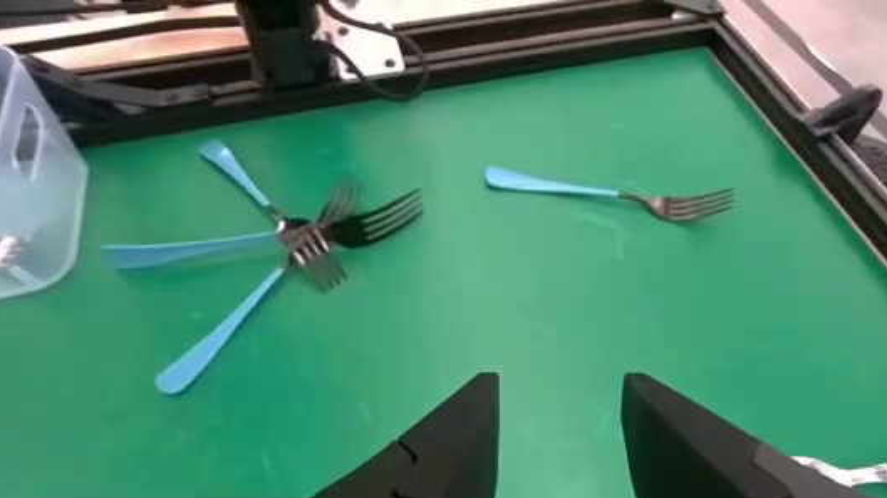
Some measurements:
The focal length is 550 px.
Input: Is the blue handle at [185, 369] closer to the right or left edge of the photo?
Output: left
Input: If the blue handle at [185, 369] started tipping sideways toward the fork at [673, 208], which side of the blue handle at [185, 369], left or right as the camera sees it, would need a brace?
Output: right
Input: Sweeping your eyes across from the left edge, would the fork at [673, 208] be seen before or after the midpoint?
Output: after
